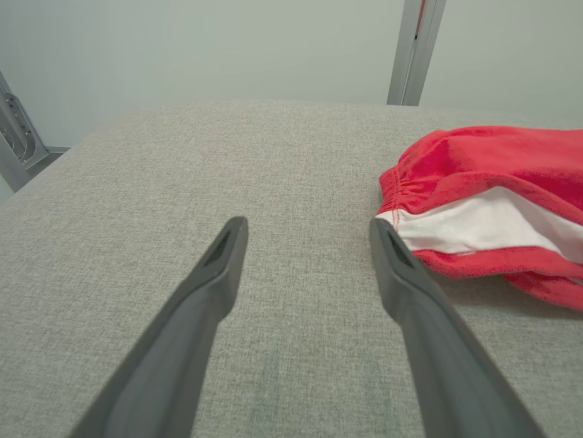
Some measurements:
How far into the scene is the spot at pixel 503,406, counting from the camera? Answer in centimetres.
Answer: 5.3 cm
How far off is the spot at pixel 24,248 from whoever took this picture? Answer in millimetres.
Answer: 213 mm
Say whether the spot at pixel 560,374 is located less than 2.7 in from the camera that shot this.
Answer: No
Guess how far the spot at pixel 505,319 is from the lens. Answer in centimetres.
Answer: 16.0 cm
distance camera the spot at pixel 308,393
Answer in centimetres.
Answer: 14.1 cm
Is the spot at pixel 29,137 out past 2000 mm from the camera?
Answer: No
